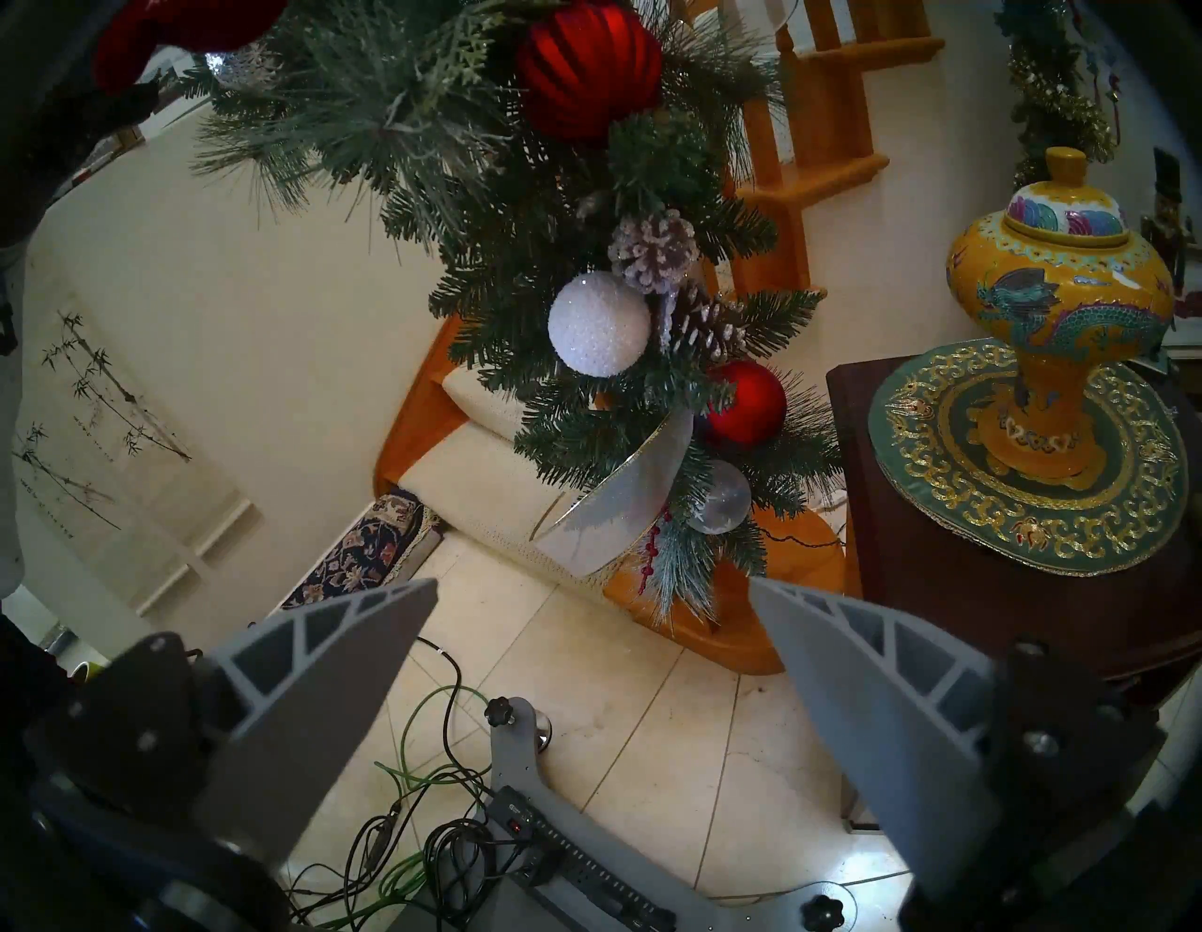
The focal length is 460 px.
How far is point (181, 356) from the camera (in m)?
1.105
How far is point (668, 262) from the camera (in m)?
0.238
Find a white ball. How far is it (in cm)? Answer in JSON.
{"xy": [598, 325], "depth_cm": 28.0}
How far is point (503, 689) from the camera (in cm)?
107.8
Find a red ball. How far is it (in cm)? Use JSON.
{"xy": [590, 63], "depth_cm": 18.6}
